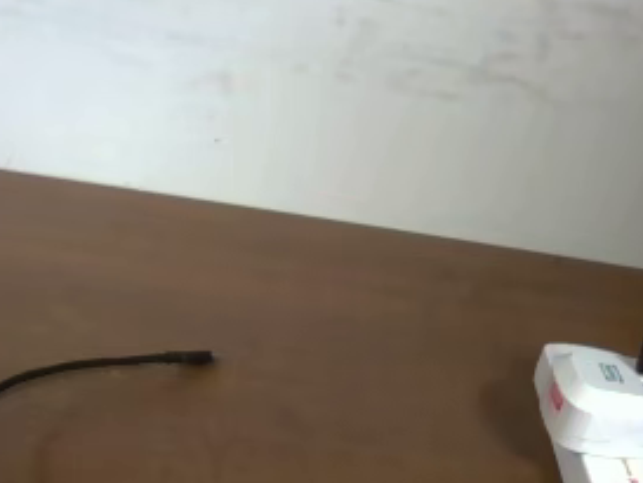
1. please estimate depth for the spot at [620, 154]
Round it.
Along the camera's viewing axis, the spot at [620, 154] is 59 cm out.
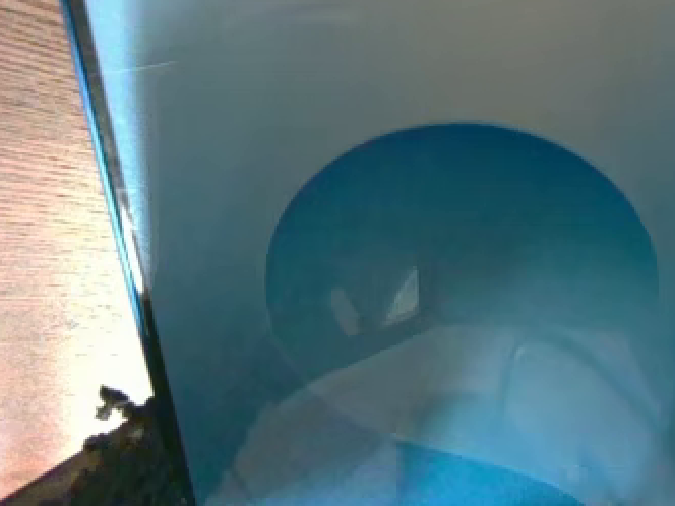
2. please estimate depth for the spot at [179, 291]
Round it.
Along the camera's viewing axis, the spot at [179, 291] is 8 cm out.
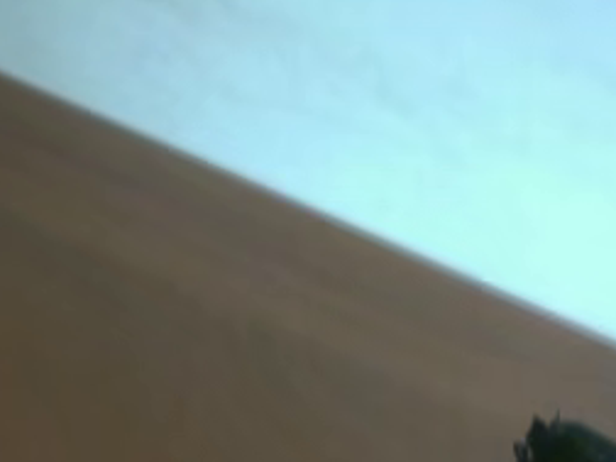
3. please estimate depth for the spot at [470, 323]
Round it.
Along the camera's viewing axis, the spot at [470, 323] is 63 cm out.
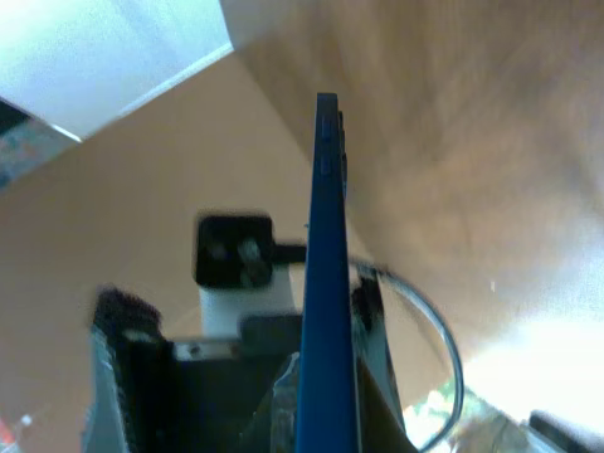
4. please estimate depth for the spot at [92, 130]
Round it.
Along the camera's viewing axis, the spot at [92, 130] is 86 cm out.
